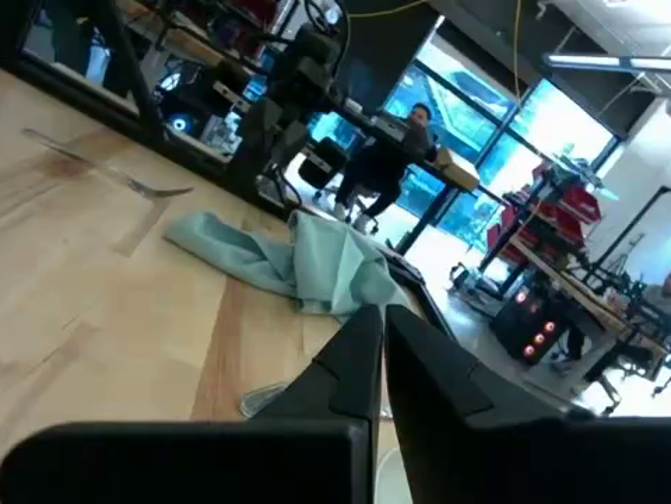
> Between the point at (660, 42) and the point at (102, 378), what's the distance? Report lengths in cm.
496.3
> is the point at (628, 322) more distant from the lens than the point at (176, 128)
yes
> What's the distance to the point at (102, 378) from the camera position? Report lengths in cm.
29.2
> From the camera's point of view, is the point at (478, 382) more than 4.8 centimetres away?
yes
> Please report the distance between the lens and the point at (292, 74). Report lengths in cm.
56.0
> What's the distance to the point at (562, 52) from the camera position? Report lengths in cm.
419.5
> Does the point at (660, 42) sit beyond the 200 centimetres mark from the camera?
yes
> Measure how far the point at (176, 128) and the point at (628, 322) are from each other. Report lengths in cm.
366.5
